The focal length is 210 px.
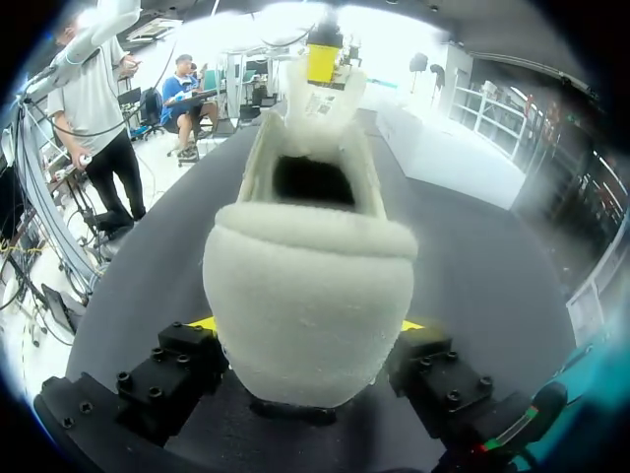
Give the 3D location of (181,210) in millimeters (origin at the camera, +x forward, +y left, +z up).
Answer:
(218, 155, 33)

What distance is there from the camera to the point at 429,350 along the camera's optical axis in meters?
0.066

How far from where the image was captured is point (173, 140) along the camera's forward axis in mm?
2578

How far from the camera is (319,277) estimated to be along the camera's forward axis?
0.051 meters

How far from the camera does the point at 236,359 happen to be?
6.5 cm

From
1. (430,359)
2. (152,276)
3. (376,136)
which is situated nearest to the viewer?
(430,359)

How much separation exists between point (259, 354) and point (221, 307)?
0.020 meters

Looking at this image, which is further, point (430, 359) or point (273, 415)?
point (273, 415)

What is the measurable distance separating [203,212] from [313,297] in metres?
0.211

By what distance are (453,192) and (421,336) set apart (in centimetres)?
33.8

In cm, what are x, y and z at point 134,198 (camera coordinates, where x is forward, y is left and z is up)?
(100.8, 116.2, 26.1)

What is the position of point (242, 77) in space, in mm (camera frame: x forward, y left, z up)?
(1579, 673, 1635)

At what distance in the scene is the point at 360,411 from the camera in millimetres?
95

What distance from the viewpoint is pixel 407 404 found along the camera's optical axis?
0.095 metres

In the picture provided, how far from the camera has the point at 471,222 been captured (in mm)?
247

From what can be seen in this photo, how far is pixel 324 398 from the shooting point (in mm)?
68

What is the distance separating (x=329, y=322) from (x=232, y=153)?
14.40 inches

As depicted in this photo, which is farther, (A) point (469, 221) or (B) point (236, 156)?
(B) point (236, 156)

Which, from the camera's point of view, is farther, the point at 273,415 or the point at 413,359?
the point at 273,415

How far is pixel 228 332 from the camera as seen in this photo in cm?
6.1

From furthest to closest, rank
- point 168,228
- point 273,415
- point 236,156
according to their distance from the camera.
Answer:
point 236,156 → point 168,228 → point 273,415

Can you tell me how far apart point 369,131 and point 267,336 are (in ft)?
1.912

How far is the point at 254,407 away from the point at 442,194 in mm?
371
